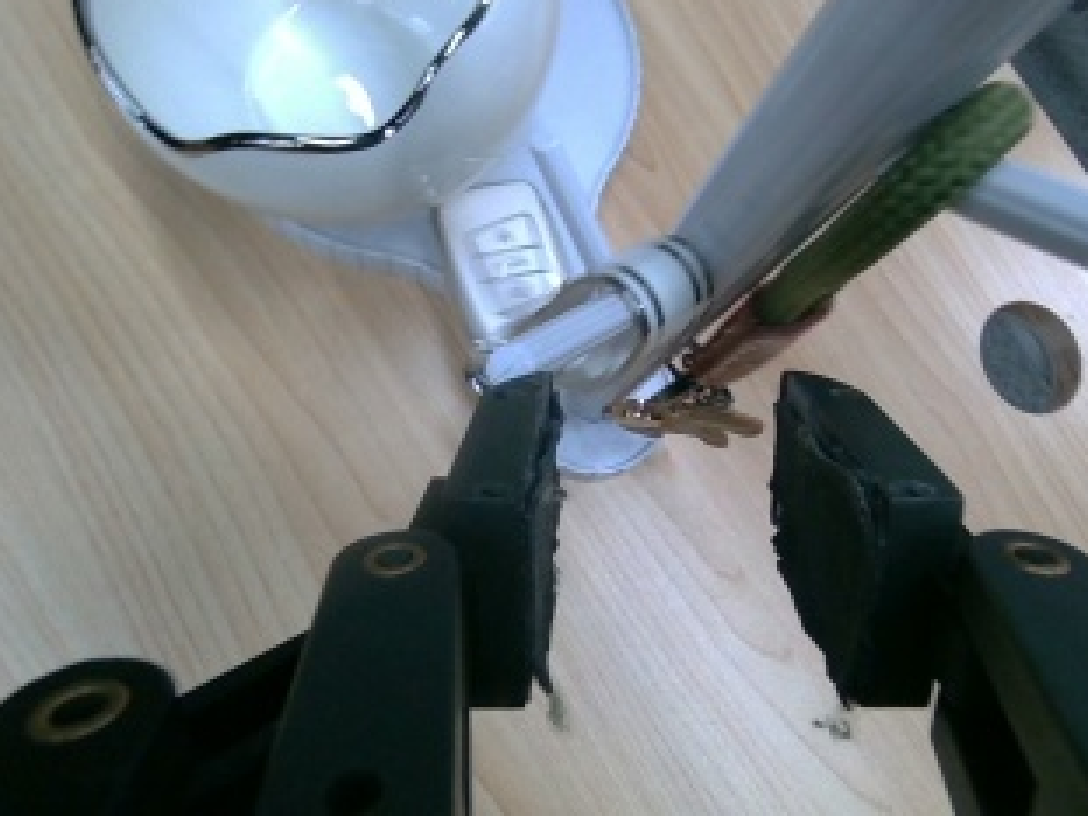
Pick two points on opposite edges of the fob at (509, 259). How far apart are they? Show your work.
Physical size ≈ 3.7 cm
Opposite edges: (454, 278), (554, 245)
Size in pixels = √((554 - 454)² + (278 - 245)²) = 105 px
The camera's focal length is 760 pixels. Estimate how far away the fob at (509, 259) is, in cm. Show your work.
Depth = focal length × physical size / size in pixels = 760 × 3.7 / 105 = 26.8 cm
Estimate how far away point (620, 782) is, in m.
0.255
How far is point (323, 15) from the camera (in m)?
0.273
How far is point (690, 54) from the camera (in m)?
0.319
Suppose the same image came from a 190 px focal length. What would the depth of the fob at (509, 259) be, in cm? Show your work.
Depth = focal length × physical size / size in pixels = 190 × 3.7 / 105 = 6.7 cm
